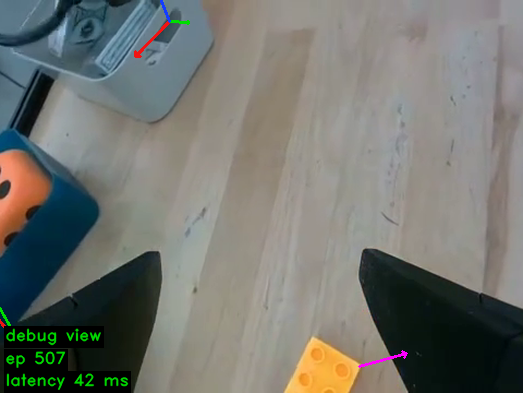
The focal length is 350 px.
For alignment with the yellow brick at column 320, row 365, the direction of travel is right.
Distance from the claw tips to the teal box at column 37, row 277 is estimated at 0.298 meters.
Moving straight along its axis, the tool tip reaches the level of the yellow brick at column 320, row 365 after 0.067 meters.
